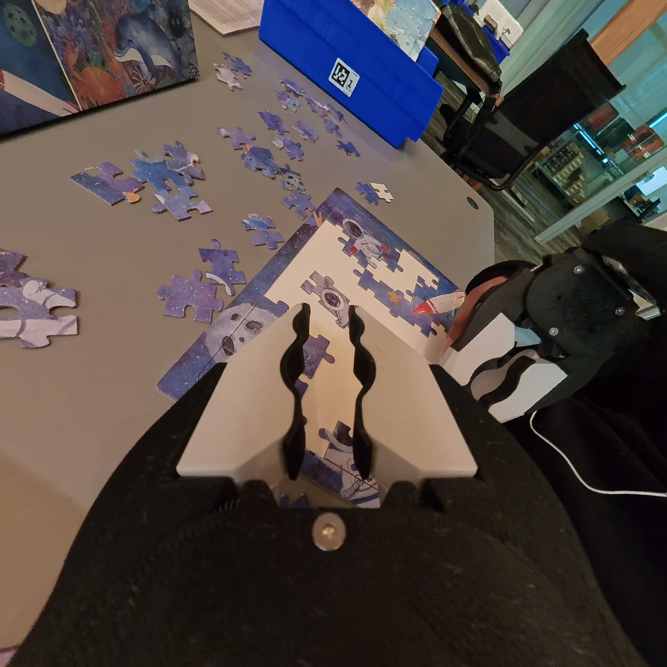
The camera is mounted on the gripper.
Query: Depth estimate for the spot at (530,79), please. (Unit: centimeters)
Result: 135.3 cm
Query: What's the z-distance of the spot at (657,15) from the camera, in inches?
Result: 66.8 in
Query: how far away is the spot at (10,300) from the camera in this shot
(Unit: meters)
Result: 0.139 m
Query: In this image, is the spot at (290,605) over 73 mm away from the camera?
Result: No
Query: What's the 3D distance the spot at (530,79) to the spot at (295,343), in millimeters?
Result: 1964 mm
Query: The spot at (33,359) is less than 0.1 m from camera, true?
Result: No
